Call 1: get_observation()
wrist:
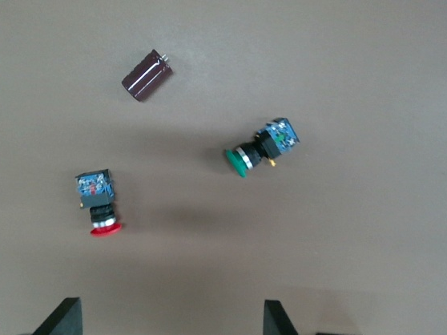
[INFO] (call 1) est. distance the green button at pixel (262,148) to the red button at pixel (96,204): 0.206 m
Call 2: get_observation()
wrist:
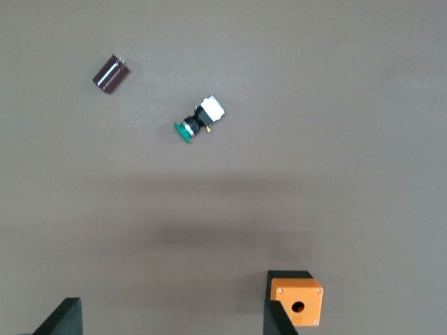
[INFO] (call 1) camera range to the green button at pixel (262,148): 0.356 m
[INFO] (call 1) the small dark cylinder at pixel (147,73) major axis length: 0.056 m
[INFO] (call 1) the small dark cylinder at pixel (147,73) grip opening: 0.031 m
